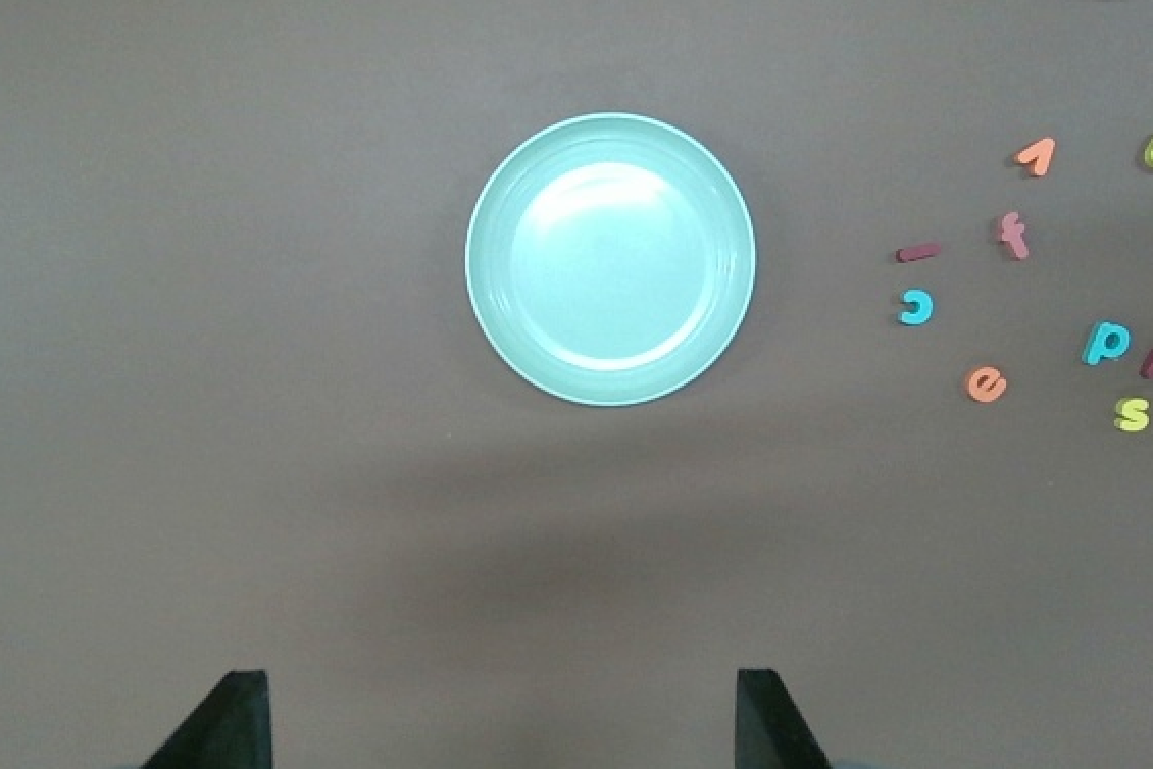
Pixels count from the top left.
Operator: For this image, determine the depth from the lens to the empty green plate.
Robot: 55.6 centimetres
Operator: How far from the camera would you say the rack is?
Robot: no rack visible
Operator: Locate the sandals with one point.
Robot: no sandals visible
